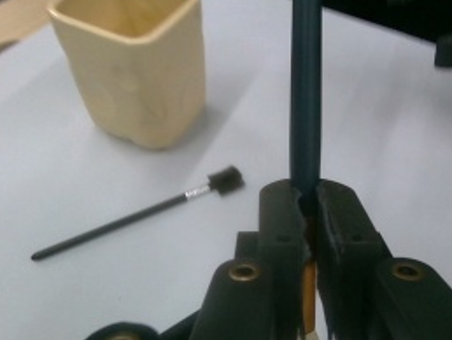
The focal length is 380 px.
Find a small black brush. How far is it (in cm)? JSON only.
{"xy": [225, 181], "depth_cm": 31.0}
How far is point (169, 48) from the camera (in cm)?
25.3
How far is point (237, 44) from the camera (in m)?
0.420
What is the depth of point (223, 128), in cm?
34.7
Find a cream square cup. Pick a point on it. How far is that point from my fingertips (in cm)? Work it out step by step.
Where the fingertips would meet: at (303, 209), depth ~ 11.2 cm
Cream square cup: at (125, 18), depth ~ 30.9 cm
Forward = object depth - fingertip depth = 30.9 - 11.2 = 19.7 cm
Right of the fingertips ~ -12.7 cm
Down from the fingertips ~ -14.5 cm
Straight-line distance = sqrt(forward**2 + right**2 + down**2) = sqrt(19.7**2 + (-12.7)**2 + (-14.5)**2) = 27.6 cm
